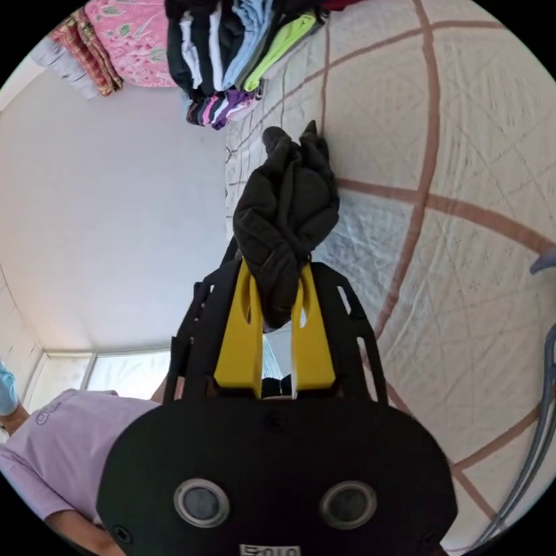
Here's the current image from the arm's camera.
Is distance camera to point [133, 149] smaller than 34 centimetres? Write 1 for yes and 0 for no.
0

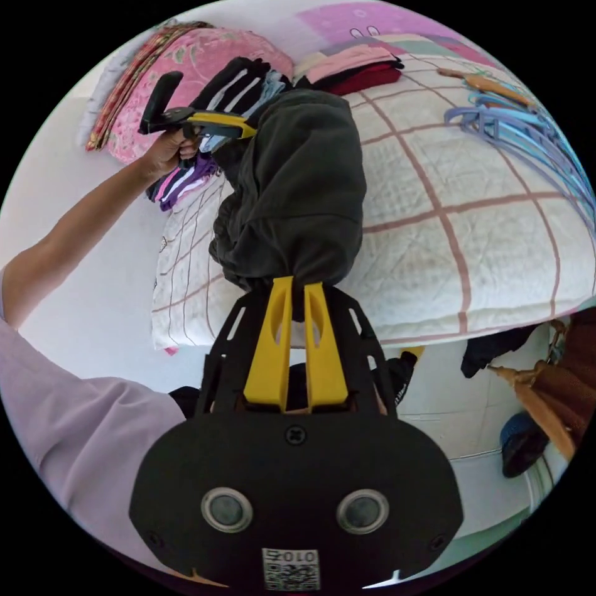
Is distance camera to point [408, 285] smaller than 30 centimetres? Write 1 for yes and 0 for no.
1

